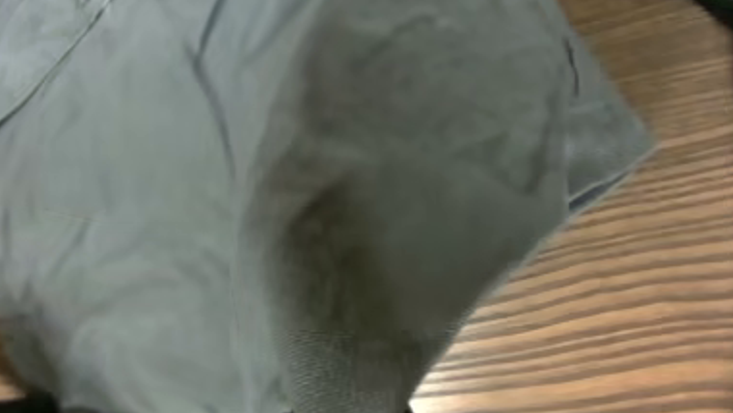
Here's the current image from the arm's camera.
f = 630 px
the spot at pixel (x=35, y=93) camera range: 35.3 cm.
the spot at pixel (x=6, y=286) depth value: 41.0 cm.
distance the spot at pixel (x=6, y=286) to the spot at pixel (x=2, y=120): 11.5 cm.
